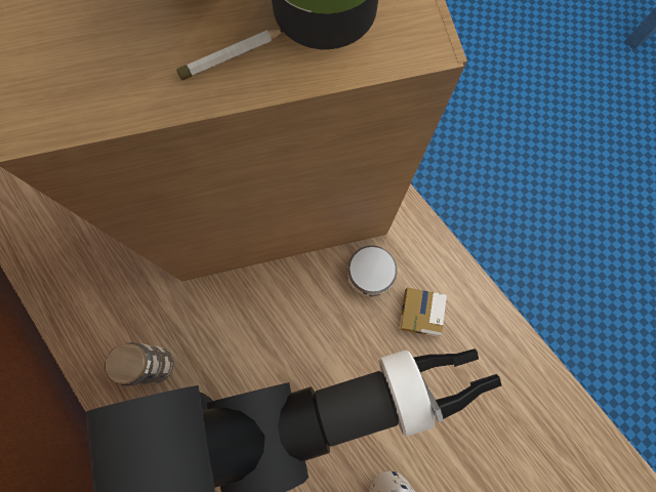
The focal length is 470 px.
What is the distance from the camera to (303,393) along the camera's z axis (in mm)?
487

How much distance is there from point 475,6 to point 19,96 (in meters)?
1.999

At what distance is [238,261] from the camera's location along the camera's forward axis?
78.7cm

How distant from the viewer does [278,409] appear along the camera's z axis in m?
0.471

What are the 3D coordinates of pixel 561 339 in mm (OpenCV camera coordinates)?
(796, 320, 1599)

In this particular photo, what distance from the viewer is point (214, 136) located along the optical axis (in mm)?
393

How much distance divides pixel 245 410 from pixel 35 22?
1.274 feet

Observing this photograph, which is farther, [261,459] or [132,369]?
[132,369]

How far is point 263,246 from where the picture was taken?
736 mm

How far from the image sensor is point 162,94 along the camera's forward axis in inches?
14.60

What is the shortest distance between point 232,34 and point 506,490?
75.6 cm

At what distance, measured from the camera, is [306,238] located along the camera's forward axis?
75.0 centimetres

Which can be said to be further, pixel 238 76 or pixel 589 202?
pixel 589 202

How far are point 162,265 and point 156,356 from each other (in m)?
0.136

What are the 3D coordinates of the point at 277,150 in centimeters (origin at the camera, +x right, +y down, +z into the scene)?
(-4.8, -9.0, 44.2)

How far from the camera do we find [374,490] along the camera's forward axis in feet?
2.274

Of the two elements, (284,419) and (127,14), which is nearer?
(127,14)

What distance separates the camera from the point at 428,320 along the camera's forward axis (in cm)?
78.5

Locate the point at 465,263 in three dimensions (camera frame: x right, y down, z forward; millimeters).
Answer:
(246, 32, 836)

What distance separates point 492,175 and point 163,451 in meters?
1.638

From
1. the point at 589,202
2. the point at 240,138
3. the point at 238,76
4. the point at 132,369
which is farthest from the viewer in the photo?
the point at 589,202

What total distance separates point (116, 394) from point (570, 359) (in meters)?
1.428

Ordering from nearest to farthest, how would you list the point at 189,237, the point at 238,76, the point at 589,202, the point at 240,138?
the point at 238,76
the point at 240,138
the point at 189,237
the point at 589,202
